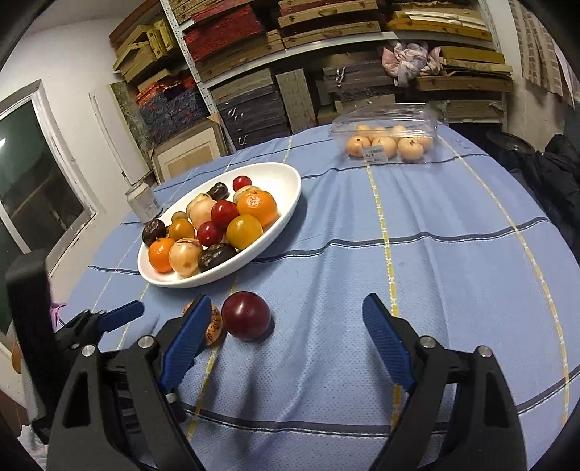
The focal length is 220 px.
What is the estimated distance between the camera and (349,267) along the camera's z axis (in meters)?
0.195

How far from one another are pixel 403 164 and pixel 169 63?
1.822 metres

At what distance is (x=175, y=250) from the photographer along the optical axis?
22.9cm

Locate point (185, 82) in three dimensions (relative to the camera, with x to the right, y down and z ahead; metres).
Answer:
(-0.743, -1.145, 1.216)

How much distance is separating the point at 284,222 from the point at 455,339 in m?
0.189

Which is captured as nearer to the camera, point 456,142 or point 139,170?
point 456,142

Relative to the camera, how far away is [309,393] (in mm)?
124

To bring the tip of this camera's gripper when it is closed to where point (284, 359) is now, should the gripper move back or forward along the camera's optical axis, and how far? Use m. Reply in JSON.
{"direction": "forward", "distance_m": 0.022}

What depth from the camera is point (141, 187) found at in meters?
0.421

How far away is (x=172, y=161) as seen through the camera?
1.339m

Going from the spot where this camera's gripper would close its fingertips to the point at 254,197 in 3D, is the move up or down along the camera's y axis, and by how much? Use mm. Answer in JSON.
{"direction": "up", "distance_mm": 83}

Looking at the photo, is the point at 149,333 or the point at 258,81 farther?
the point at 258,81

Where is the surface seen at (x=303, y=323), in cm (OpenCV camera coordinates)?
(1.3, 6.8, 16.9)

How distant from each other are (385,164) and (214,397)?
36.3 centimetres

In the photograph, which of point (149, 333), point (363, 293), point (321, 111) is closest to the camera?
point (363, 293)

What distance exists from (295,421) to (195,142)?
146.6cm

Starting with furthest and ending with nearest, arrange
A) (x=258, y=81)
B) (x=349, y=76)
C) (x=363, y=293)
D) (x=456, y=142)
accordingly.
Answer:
1. (x=258, y=81)
2. (x=349, y=76)
3. (x=456, y=142)
4. (x=363, y=293)

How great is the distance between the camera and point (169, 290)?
0.824 ft

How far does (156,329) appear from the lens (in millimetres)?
208

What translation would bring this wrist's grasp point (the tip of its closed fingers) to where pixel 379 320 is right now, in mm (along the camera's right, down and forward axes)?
(43, 2, -36)

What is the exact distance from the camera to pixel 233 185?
0.347 m

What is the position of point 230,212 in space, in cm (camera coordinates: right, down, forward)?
(-6.2, -2.9, 23.7)

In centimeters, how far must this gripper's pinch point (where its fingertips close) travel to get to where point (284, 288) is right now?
7.3

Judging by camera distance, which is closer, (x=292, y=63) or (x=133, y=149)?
(x=292, y=63)

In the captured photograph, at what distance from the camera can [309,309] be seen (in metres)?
0.177

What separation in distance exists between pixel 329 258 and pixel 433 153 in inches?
10.19

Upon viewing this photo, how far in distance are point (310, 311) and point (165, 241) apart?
0.200m
